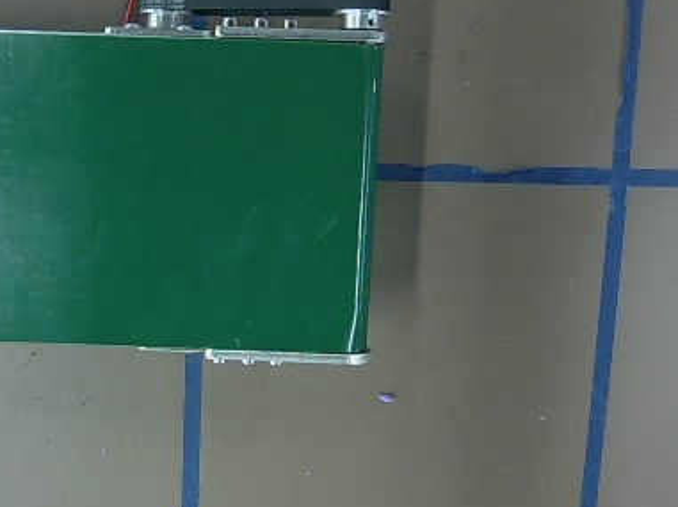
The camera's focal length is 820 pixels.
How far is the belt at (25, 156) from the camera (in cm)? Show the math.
Physical size ≈ 14.7 cm
Endpoints: (24, 340), (27, 31)
Size in the image = √((27 − 24)² + (340 − 31)²) = 309 px
Depth = focal length × physical size ÷ size in the image = 820 × 14.7 ÷ 309 = 39.0 cm
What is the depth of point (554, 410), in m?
0.483
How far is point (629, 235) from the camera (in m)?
0.468
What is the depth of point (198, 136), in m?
0.389
